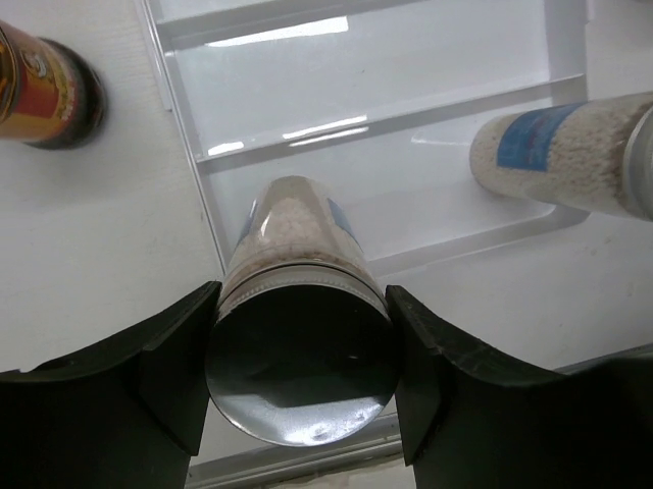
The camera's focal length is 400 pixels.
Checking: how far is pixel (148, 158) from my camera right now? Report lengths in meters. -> Pixel (148, 158) sits about 0.280 meters away.
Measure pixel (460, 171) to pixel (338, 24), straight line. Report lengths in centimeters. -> approx 13.6 centimeters
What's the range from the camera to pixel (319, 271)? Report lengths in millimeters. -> Pixel (319, 271) sits about 117 millimeters away.
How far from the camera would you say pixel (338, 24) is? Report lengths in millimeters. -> That's 269 millimeters.
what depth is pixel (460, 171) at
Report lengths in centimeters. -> 30.2 centimeters, roughly.
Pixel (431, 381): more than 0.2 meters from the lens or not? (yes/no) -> no
